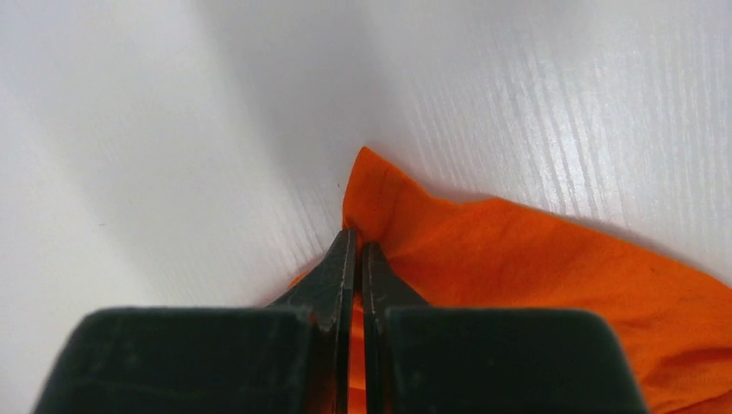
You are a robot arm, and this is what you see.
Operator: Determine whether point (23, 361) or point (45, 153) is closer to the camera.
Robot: Point (45, 153), I think.
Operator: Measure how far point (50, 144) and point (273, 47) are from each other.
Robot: Roughly 4.4 in in a straight line.
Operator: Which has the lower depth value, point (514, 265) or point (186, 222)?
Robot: Point (514, 265) is nearer the lens.
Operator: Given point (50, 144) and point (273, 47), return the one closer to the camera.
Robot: It's point (273, 47).
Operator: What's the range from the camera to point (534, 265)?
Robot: Its depth is about 5.5 in.
